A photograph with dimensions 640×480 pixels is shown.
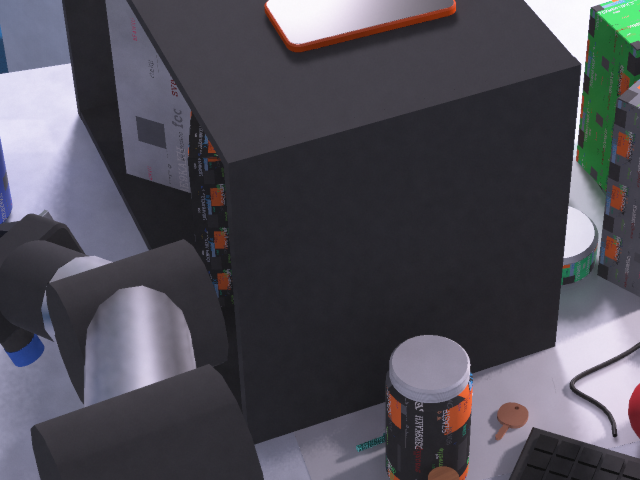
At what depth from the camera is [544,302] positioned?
1570 mm

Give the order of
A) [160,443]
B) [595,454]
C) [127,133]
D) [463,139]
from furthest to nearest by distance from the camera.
[127,133] → [595,454] → [463,139] → [160,443]

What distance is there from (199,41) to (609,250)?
17.74 inches

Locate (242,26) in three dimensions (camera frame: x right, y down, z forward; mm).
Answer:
(-62, -171, 1451)

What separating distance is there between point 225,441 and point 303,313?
49.0 cm

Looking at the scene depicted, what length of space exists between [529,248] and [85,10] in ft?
1.777

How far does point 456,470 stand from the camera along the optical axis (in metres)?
1.473

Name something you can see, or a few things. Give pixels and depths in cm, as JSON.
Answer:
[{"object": "key", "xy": [511, 417], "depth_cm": 154.8}]

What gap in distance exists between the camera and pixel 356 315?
4.870 ft

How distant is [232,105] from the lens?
137.6 cm

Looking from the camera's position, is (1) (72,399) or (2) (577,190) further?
(2) (577,190)

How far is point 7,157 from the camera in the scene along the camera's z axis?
5.997 feet

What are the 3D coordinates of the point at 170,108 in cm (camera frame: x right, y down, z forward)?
(-14.0, -12.4, 169.9)

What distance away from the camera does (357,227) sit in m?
1.420

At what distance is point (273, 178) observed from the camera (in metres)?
1.352

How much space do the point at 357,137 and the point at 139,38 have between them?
37.2 centimetres

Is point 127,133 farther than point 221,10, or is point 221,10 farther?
point 127,133

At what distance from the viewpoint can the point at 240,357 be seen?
146.9 cm
